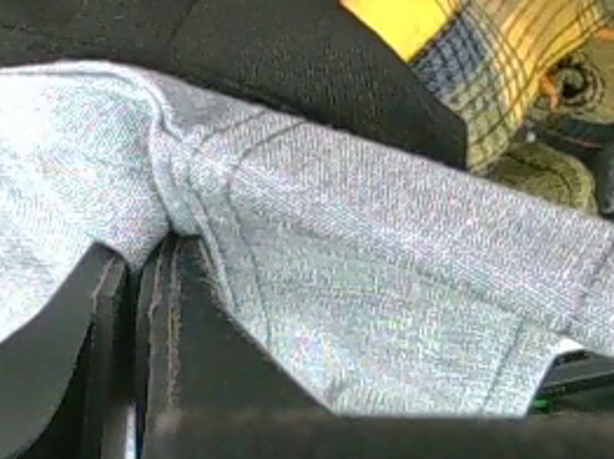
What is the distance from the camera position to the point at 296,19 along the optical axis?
0.145 meters

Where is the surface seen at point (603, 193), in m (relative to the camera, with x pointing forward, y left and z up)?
(0.215, -0.065, 0.009)

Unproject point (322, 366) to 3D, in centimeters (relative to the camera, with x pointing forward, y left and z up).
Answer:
(14.6, -0.2, -2.1)

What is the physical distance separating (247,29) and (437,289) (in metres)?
0.050

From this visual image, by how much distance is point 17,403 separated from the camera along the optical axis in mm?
78

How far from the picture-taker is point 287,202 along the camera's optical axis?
4.94 inches

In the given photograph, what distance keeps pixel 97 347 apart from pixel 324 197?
0.136 ft

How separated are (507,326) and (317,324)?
0.027 meters

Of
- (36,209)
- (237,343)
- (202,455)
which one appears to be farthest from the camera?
(36,209)

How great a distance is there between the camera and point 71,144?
0.139m

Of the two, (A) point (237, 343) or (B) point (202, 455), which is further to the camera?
(A) point (237, 343)

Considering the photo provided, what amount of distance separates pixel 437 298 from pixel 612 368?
1.230 ft

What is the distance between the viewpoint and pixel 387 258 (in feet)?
0.413

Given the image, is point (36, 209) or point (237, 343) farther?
point (36, 209)

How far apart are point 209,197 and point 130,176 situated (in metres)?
0.014

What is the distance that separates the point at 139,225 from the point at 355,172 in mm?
32

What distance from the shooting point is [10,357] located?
9.0cm

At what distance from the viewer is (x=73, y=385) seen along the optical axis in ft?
0.280

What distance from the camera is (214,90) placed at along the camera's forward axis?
13.9cm

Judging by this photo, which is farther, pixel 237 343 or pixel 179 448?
pixel 237 343

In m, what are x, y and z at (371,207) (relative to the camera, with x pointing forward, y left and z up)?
(0.125, -0.008, 0.003)

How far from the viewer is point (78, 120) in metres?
0.138

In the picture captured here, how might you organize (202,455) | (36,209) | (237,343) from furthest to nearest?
(36,209), (237,343), (202,455)
